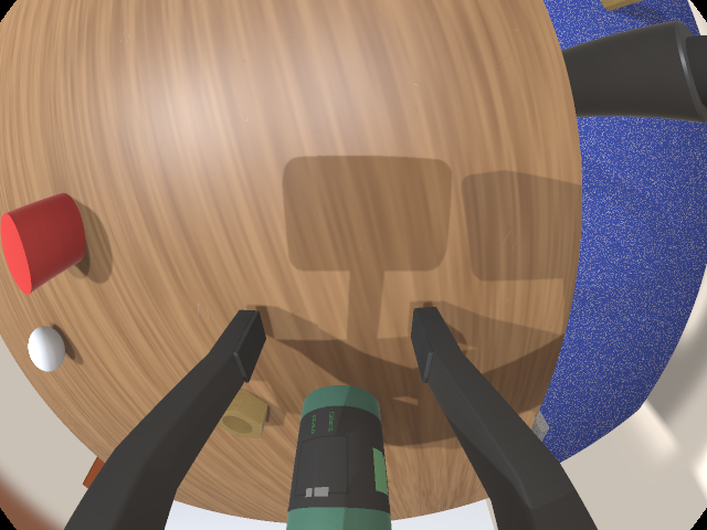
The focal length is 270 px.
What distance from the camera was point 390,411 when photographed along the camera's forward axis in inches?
5.99

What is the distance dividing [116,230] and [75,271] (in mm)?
67

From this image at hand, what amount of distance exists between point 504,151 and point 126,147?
0.17m

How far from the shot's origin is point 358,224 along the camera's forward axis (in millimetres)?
105

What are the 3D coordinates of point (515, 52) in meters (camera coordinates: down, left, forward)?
(-0.092, -0.070, 0.074)

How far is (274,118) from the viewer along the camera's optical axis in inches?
3.45

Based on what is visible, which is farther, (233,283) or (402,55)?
(233,283)

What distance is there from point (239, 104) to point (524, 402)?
25.8cm

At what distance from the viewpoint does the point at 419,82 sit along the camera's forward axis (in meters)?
0.08

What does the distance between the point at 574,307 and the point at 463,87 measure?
178.9 centimetres

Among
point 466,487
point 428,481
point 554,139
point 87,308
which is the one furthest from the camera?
point 466,487

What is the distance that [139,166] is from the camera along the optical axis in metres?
0.09

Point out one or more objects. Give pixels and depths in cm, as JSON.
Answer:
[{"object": "nut", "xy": [246, 411], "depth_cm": 13.3}, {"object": "bottle", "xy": [339, 464], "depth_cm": 9.5}, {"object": "cylinder", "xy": [61, 245], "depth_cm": 8.3}]

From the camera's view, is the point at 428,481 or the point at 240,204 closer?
the point at 240,204

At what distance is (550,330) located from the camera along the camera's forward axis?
13.1 cm

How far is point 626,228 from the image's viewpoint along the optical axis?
1.03m

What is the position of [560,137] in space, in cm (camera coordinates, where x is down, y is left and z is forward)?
(-5.9, -9.7, 8.8)

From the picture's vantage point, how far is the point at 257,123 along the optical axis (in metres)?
0.09
